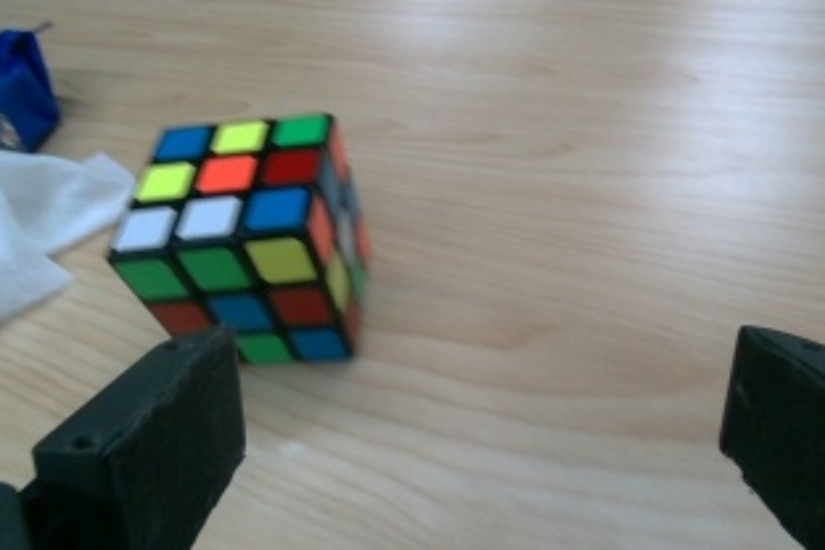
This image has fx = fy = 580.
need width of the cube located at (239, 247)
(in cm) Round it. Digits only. 8
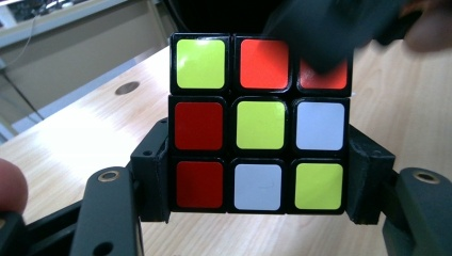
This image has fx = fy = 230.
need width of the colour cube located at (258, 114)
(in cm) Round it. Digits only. 6
